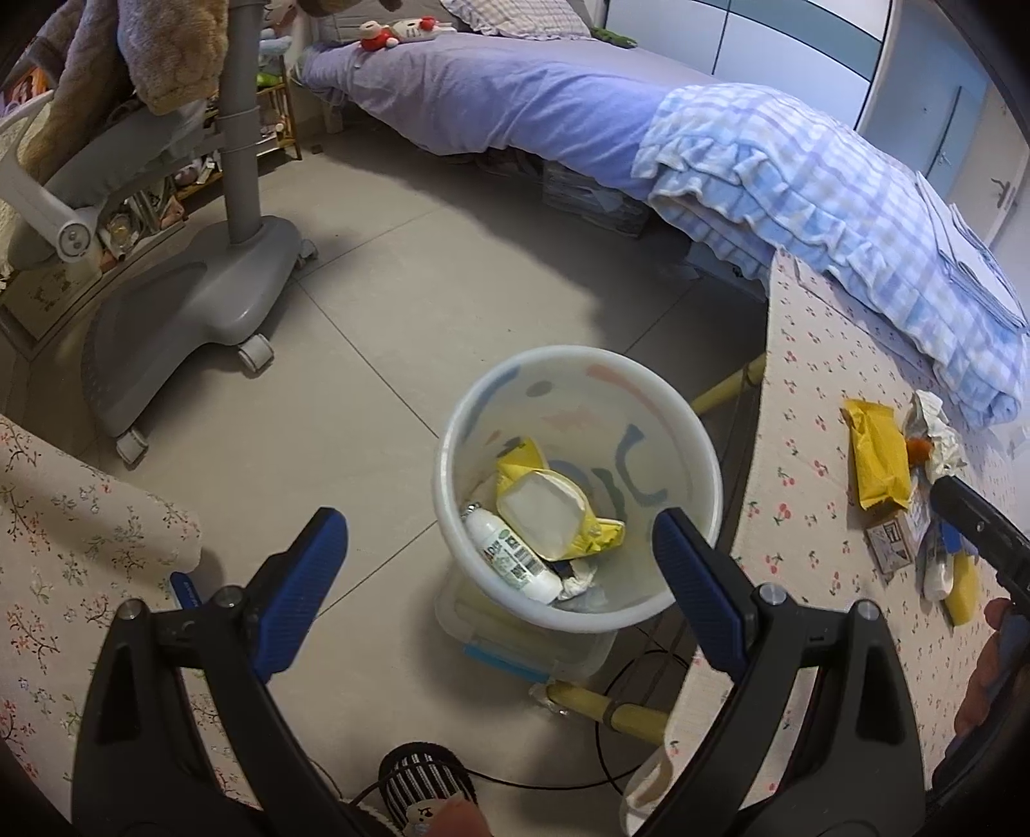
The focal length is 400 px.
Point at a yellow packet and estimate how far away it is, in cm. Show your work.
Position in the image: (541, 504)
Endpoints: (497, 463), (596, 553)
Size in the image = √((596 - 497)² + (553 - 463)²) = 134 px
Actual size ≈ 11.4 cm
Distance = focal length · actual size / size in the image = 400 · 11.4 / 134 = 34.0 cm
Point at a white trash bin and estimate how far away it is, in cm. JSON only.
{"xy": [606, 422], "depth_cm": 32.5}
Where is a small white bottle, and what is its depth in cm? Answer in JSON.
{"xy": [502, 547], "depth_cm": 33.6}
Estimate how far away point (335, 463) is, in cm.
54.3
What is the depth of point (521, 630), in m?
0.336
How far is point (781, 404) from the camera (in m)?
0.260
